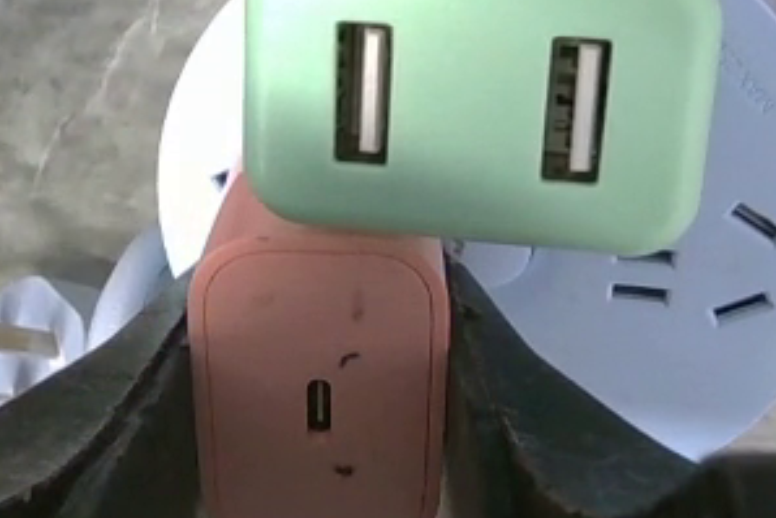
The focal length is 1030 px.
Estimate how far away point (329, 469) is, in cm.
11.2
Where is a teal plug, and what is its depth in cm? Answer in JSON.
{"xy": [498, 81], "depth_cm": 8.6}
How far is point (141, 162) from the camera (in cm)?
23.2
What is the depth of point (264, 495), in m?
0.11
